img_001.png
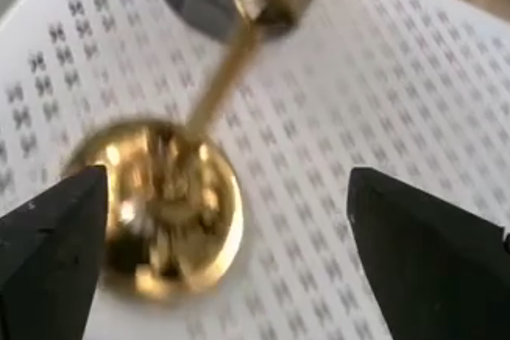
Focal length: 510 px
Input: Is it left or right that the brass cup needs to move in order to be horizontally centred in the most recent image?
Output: right
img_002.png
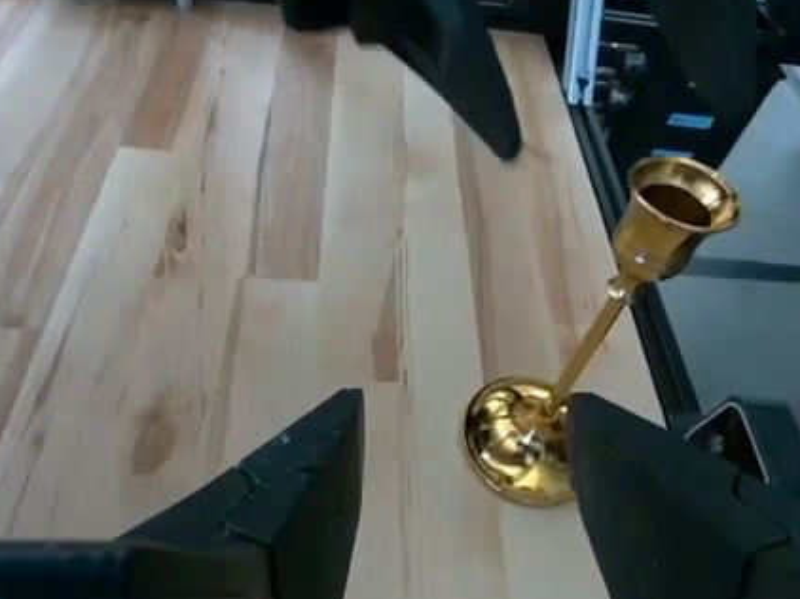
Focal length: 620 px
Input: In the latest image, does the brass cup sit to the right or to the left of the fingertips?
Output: right
